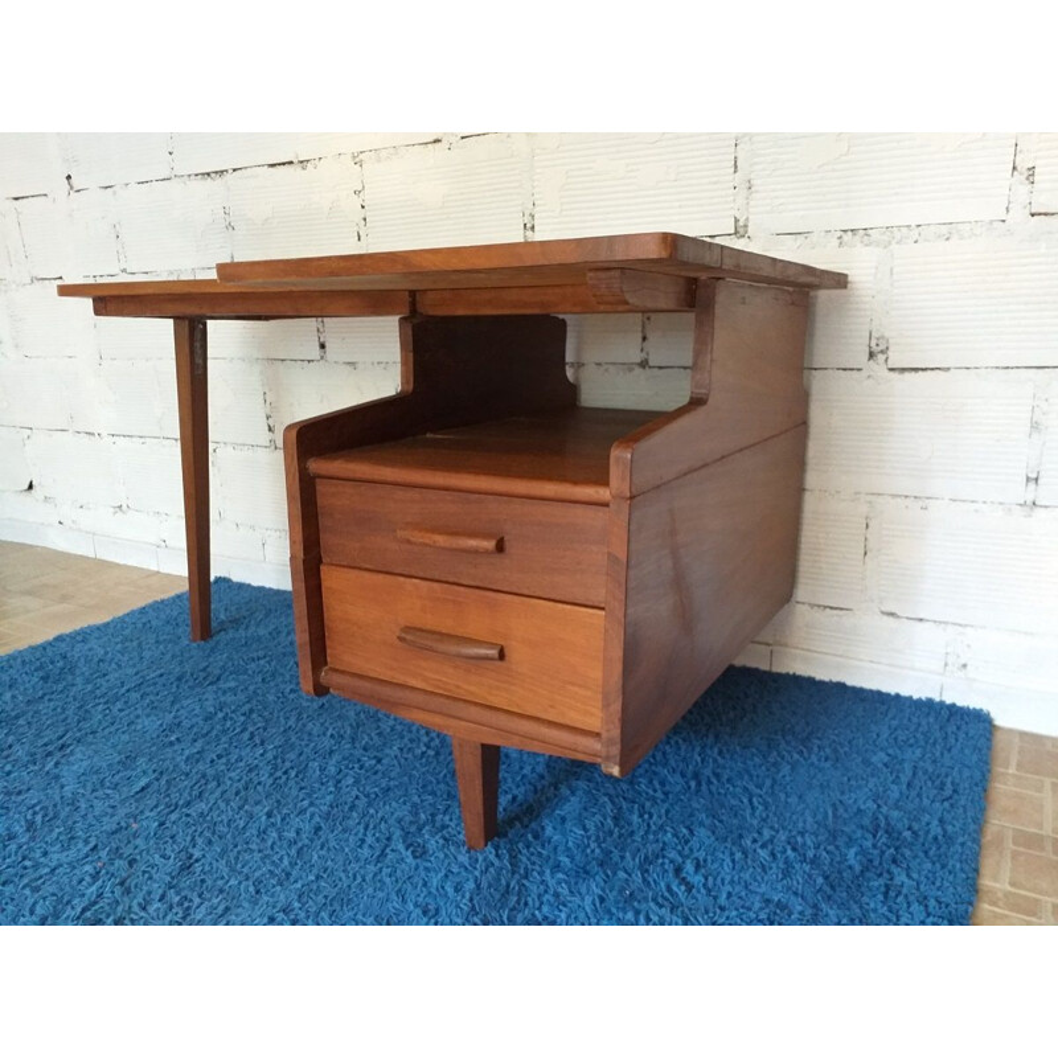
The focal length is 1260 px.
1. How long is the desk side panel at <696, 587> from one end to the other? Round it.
Roughly 0.6 meters
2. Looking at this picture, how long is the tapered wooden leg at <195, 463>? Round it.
Roughly 0.7 meters
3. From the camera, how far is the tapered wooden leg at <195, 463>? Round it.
Roughly 2.7 meters
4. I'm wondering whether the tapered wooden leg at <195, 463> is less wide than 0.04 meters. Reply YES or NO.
NO
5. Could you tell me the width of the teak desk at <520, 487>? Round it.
Roughly 1.1 meters
